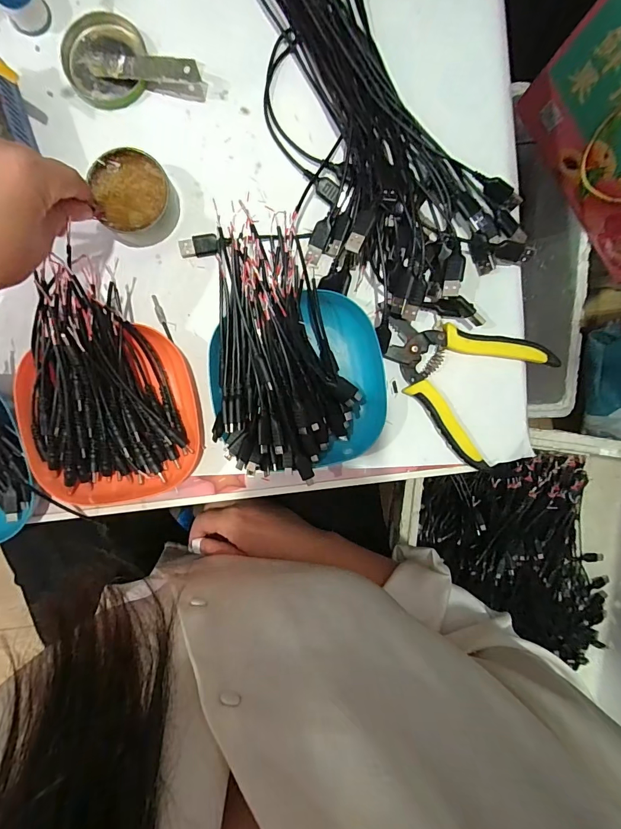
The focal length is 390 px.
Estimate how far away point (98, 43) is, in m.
0.32
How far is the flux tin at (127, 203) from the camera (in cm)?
31.7
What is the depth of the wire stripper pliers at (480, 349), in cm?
33.8
